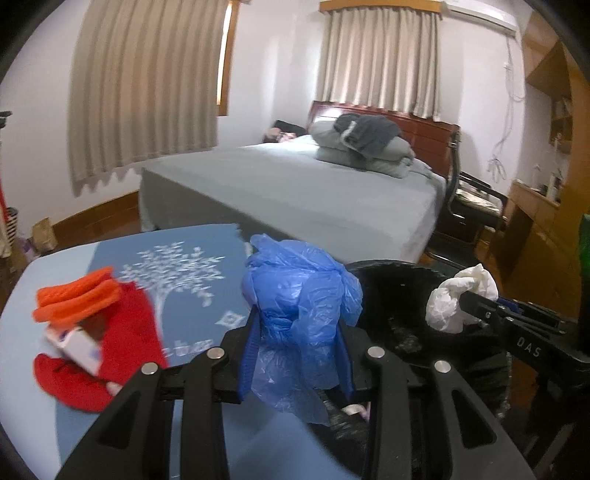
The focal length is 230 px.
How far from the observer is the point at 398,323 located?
0.39 meters

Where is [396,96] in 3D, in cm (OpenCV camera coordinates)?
(104.9, -160.6, 175.4)

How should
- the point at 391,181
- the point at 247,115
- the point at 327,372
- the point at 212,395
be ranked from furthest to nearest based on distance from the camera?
the point at 247,115, the point at 391,181, the point at 327,372, the point at 212,395

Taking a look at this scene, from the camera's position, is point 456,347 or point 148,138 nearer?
point 456,347

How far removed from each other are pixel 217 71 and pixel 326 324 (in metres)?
2.58

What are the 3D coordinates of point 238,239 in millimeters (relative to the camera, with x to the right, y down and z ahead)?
(-109, -24, 433)

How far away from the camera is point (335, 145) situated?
57.74 inches

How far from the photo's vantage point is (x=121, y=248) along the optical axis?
358 mm

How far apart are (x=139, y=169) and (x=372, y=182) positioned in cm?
196.5

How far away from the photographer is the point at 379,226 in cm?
61.4

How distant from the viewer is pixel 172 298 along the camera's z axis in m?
0.28

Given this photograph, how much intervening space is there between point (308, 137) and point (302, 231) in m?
2.05

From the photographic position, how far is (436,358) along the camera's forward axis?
31.7 centimetres

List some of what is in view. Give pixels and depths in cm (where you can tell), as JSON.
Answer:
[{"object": "grey bed", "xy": [295, 185], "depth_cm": 90.8}, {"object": "red cloth", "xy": [125, 332], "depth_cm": 17.4}, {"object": "small white box", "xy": [76, 345]}, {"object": "blue tablecloth", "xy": [192, 266], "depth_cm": 34.7}, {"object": "black-lined trash bin", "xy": [402, 281], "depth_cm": 36.3}, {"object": "crumpled blue plastic bag", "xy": [301, 295], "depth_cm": 11.3}]

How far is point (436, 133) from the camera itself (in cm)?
167.9

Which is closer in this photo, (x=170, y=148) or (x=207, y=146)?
(x=170, y=148)

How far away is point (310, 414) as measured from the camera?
0.328 ft

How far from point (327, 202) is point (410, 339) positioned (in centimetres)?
51.5
